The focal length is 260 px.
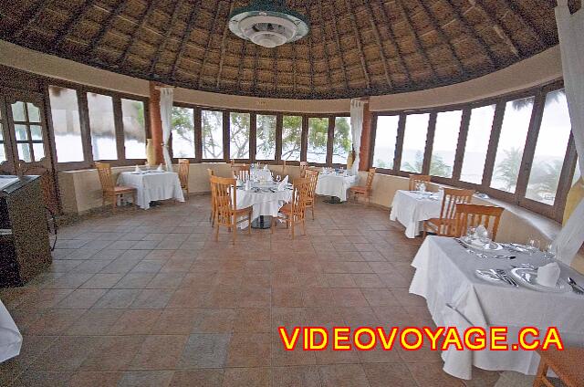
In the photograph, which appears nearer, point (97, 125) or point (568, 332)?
point (568, 332)

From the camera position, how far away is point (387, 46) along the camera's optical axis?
585 centimetres

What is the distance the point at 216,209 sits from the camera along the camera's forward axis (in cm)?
407

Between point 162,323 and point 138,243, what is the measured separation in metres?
2.11

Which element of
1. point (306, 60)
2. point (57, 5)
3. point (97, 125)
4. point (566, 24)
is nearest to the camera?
point (566, 24)

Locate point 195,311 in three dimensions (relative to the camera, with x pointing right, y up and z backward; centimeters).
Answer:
(-90, -111, -245)

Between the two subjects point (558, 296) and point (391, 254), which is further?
point (391, 254)

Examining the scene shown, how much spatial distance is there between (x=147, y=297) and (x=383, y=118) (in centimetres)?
652

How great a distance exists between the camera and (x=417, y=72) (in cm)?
597

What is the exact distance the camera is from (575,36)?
207 cm

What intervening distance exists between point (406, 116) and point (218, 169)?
530cm

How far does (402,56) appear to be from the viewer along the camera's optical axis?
581 centimetres

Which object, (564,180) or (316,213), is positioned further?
(316,213)

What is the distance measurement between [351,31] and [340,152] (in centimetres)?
317

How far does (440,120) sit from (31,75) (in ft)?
25.6

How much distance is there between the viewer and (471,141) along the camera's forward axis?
501cm

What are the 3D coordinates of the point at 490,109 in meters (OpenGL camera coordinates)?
(3.49, 1.49, -4.59)

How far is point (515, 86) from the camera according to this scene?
3941mm

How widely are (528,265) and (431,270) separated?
2.21 feet

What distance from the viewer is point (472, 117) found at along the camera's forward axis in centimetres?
502

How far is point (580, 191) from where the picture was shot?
2129 mm

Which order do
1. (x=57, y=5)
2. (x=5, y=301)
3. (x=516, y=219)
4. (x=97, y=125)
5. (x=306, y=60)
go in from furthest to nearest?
1. (x=306, y=60)
2. (x=97, y=125)
3. (x=57, y=5)
4. (x=516, y=219)
5. (x=5, y=301)

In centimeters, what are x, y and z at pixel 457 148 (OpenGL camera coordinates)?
(335, 91, -529)
